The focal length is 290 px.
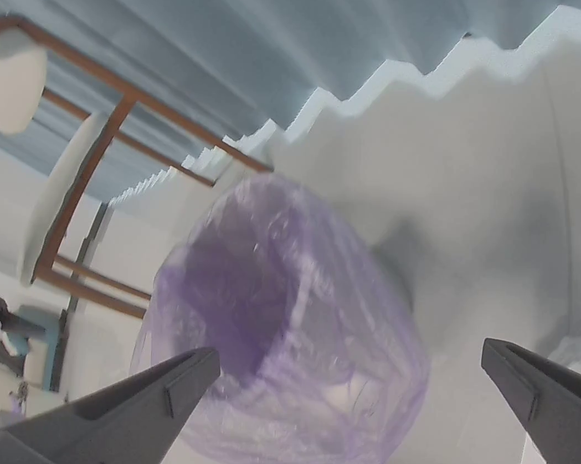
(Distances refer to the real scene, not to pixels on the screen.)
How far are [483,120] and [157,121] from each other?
102.8 cm

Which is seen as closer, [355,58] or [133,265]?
[355,58]

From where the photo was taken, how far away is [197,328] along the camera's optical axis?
31.4 centimetres

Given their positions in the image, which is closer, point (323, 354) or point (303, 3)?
point (323, 354)

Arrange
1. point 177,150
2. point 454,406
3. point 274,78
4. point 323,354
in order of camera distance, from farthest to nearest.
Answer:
point 177,150 > point 274,78 > point 454,406 > point 323,354

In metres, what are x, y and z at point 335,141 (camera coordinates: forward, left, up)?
(0.620, -0.098, 0.204)

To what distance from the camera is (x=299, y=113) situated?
0.740 m

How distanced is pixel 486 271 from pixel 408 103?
1.206ft

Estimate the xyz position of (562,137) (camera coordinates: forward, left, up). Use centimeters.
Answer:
(27.0, -37.1, 12.8)

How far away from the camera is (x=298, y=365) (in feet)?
0.609

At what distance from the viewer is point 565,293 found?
0.747 ft

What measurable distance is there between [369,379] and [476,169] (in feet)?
1.110

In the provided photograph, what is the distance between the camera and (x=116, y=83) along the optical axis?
0.492 meters

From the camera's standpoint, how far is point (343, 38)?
513 mm

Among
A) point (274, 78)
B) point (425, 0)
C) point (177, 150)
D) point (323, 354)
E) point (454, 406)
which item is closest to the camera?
point (323, 354)

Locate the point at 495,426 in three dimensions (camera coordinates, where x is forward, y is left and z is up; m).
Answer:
(0.231, -0.214, -0.225)

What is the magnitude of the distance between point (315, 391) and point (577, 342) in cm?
27.9

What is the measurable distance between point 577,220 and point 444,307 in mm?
206

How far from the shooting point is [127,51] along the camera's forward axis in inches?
23.96

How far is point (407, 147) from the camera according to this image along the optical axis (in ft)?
1.544

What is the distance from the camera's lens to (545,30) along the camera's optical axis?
307mm

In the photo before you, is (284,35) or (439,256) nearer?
(439,256)

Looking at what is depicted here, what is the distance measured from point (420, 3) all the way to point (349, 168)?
0.335m
